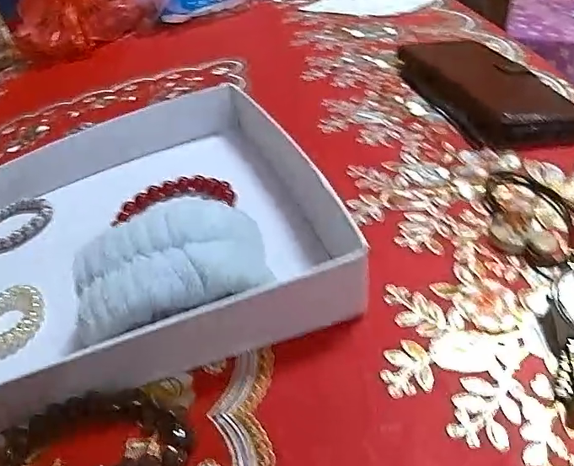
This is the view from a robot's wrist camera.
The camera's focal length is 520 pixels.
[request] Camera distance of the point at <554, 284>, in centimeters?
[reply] ~22.1 centimeters.
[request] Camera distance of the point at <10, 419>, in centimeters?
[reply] ~18.4 centimeters.
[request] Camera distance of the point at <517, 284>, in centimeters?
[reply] ~22.4 centimeters.
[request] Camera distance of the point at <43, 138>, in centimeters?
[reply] ~44.3 centimeters.
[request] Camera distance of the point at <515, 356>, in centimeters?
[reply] ~19.2 centimeters.
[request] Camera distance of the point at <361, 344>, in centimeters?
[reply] ~20.6 centimeters.
